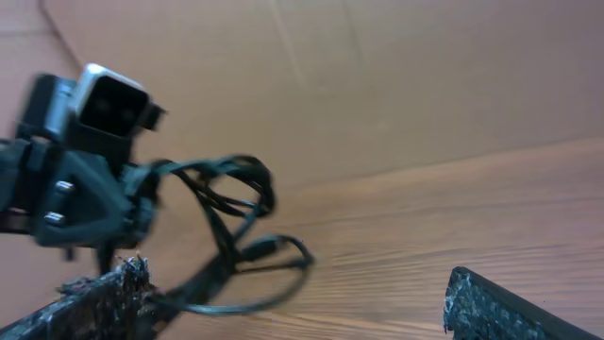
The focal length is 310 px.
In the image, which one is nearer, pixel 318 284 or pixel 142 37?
pixel 318 284

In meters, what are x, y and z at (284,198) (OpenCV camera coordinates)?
(-0.037, 0.076, 0.770)

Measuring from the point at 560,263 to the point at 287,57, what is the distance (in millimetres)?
573

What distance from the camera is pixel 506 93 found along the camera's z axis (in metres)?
0.54

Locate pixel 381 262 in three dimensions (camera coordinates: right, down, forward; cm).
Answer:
(12.2, 13.8, 45.1)

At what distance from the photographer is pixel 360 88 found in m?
0.63

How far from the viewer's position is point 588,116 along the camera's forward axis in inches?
19.85

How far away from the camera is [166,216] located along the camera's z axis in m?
0.99

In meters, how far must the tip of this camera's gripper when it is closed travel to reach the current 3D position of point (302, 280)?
0.41

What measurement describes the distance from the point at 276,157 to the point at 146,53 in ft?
1.46

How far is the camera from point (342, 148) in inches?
27.90

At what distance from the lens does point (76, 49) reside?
90.7cm

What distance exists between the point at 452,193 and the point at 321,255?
251 mm

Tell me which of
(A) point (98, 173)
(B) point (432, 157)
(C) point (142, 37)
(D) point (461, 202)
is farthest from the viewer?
(C) point (142, 37)

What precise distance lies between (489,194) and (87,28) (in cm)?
106.8

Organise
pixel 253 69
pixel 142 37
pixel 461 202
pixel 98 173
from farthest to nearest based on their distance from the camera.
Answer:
pixel 142 37, pixel 253 69, pixel 461 202, pixel 98 173

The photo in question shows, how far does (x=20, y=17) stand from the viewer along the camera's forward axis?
86.1 cm

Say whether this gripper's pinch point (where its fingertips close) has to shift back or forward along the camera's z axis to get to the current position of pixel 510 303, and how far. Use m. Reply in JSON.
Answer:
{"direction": "back", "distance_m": 0.026}

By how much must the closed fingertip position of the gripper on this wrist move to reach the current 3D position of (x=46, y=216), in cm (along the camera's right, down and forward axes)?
(-16.3, -0.4, 10.0)

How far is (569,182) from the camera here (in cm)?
44.4

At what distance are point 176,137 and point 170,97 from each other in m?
0.12

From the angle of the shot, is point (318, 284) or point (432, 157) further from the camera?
point (432, 157)

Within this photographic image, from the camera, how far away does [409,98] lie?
0.60 meters

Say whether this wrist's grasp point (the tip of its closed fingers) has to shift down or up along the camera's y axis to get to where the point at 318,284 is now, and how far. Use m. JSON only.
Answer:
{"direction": "down", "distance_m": 0.140}

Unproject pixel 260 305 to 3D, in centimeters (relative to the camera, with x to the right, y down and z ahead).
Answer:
(-6.1, 21.1, 47.0)

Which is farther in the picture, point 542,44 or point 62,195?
point 542,44

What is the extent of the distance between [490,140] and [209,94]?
0.65m
